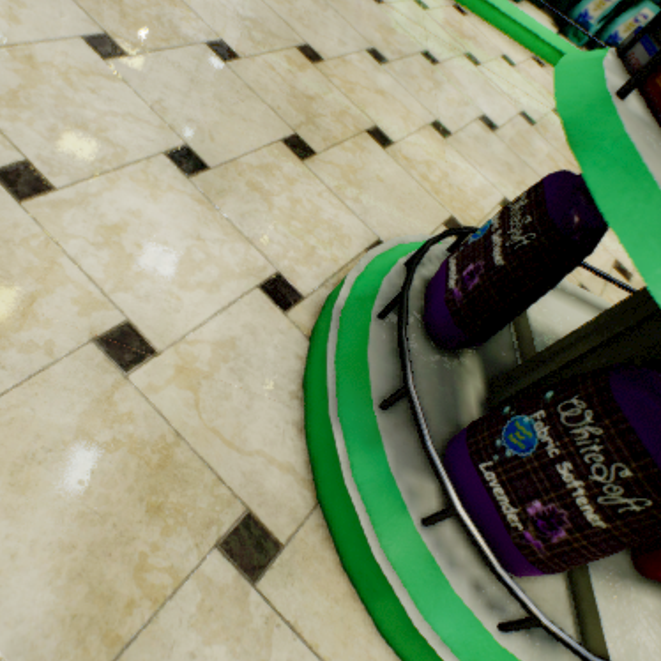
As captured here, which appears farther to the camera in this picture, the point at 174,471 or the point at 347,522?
the point at 347,522

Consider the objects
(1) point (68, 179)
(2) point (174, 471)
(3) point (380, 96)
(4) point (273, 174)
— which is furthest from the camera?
(3) point (380, 96)

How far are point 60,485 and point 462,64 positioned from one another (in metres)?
2.91

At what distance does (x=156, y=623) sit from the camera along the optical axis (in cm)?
83

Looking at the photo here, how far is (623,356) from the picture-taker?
1.10 metres

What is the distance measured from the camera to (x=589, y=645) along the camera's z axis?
45.1 inches

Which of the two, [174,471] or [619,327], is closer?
[174,471]

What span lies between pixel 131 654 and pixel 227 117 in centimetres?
141

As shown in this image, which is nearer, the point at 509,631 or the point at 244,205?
the point at 509,631

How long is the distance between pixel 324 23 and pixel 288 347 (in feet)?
5.68

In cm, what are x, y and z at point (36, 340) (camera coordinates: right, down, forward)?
(-54, 2, 97)

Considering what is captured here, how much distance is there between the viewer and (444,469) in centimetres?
100

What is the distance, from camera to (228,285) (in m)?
1.30

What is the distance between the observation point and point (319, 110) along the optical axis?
198cm

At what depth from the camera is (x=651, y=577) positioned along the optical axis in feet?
4.22

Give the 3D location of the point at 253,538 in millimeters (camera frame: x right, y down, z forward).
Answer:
(-142, 374, 997)

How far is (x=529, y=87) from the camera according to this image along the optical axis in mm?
3401

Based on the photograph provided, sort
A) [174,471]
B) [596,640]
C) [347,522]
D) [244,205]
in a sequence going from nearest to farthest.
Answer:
[174,471] < [347,522] < [596,640] < [244,205]

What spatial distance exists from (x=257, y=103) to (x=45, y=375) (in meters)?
1.20

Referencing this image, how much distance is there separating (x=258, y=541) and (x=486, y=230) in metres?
0.81

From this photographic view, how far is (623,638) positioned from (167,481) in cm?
92

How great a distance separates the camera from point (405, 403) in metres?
1.18

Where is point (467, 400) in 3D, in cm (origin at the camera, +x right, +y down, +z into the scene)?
(29, 16, 130)
